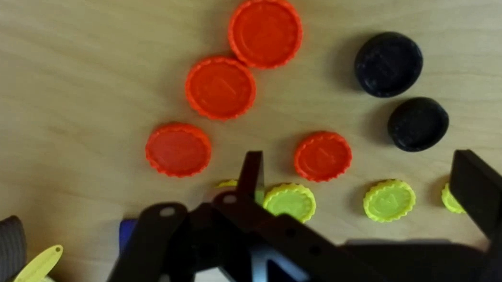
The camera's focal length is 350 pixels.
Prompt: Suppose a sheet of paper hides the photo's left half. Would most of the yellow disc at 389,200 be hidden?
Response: no

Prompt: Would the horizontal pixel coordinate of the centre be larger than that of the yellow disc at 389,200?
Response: no

